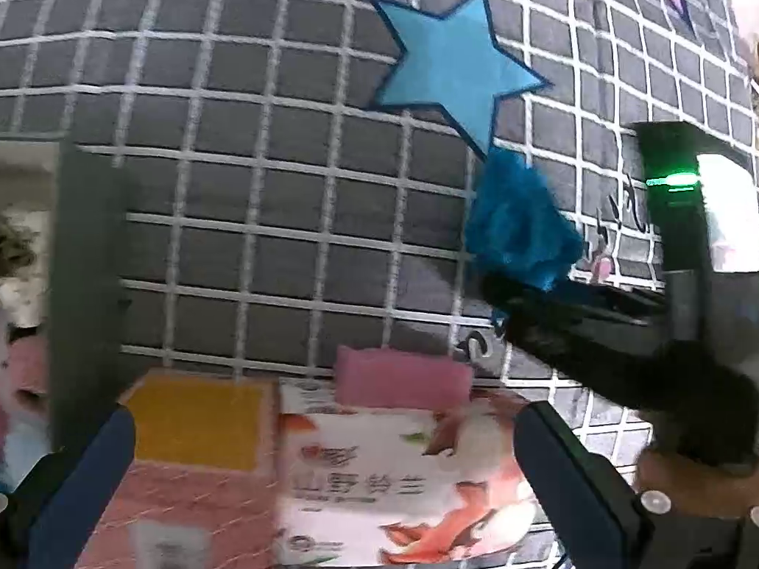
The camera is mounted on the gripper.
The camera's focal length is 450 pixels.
If this photo were flipped horizontally, which side would the pink-and-yellow packet at (x=181, y=519) be on, left or right?
right
As the camera sees it, on which side, left or right, is the pink-and-yellow packet at (x=181, y=519) free to be touched without a sideways swipe also catching the pink sponge?
left
Would the pink sponge need a longer hook than the pink-and-yellow packet at (x=181, y=519) to pull it in to the camera?
yes
